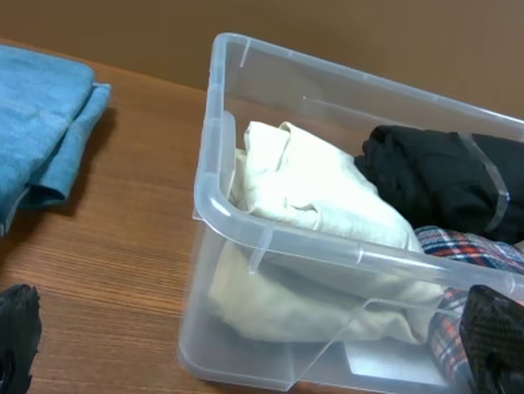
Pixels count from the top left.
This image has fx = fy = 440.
Is the gripper going to be short of the black garment @ <429, 176> even after moving 59 centimeters in the direction it points? Yes or no?
No.

How far is the black garment @ <429, 176> displaced sideways from the gripper fingers in cm? Count right as positive.
+14

Sighting down the gripper, is the white garment @ <299, 184> within 5 centimeters of that line? Yes or no?
No.

How much further along its pointing direction must the tool tip go to reach the level of the white garment @ <299, 184> in cm?
22

